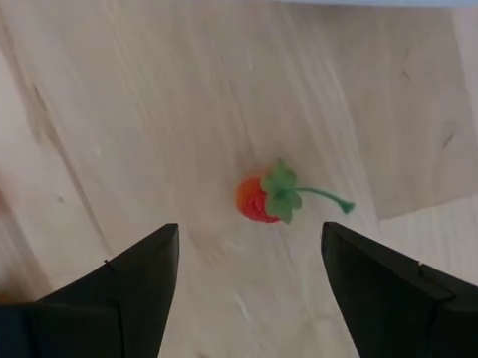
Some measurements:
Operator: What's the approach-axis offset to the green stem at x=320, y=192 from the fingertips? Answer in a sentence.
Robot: Along the tool axis, the green stem at x=320, y=192 sits beyond the tool tip by 0.049 m.
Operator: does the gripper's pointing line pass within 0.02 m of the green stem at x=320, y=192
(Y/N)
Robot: N
